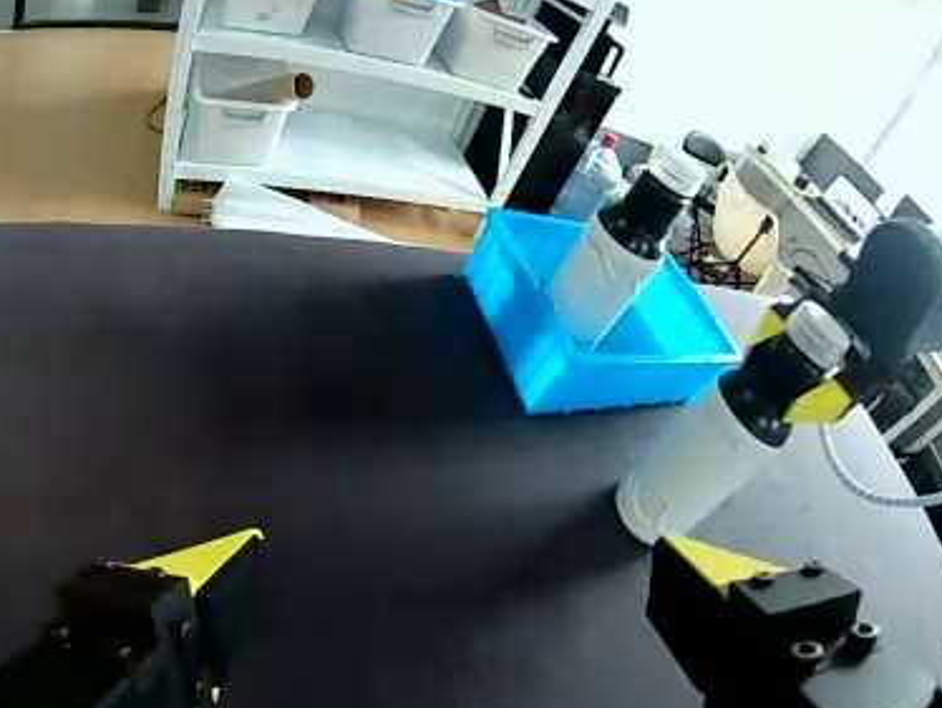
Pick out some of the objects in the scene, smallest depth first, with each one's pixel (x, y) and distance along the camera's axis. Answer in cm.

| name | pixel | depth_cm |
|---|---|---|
| white bottle | [706, 452] | 30.5 |
| white bottle | [618, 250] | 36.5 |
| blue plastic bin | [668, 346] | 52.2 |
| white metal shelf | [321, 49] | 119.1 |
| cardboard tube | [293, 86] | 123.7 |
| white plastic bin | [217, 132] | 129.1 |
| white plastic bin | [484, 46] | 132.5 |
| white metal shelf | [316, 149] | 159.0 |
| clear plastic bottle | [598, 172] | 197.7 |
| computer monitor | [824, 162] | 234.2 |

